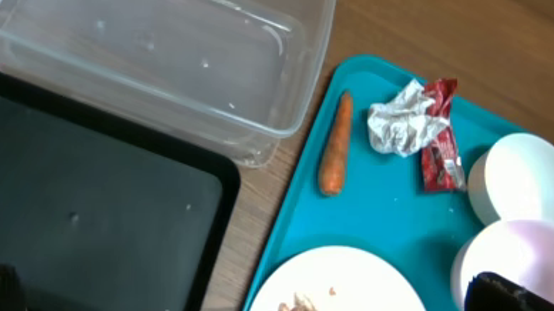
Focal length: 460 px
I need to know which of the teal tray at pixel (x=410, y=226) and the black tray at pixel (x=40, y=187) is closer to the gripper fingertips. black tray
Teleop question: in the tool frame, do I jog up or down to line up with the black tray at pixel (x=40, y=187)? down
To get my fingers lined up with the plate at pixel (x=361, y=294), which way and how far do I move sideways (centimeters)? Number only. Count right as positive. 11.2
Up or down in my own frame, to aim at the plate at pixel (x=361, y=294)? down
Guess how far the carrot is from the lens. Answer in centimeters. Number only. 46.9
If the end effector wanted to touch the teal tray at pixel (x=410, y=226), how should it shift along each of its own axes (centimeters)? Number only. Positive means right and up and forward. [17.6, -24.1, 32.9]
